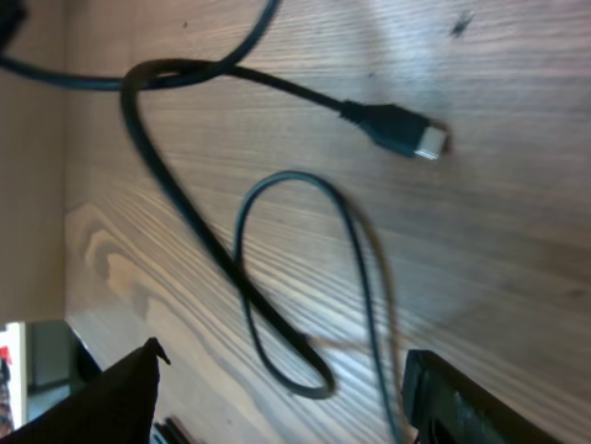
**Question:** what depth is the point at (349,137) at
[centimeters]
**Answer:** 23.5 cm.

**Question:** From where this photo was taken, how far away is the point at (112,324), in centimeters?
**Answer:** 53.8 cm.

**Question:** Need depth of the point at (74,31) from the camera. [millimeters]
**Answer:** 581 mm.

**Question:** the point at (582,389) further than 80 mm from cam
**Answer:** Yes.

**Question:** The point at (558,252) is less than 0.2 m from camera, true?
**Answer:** Yes.

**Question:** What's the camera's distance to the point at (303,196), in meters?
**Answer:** 0.265 m.

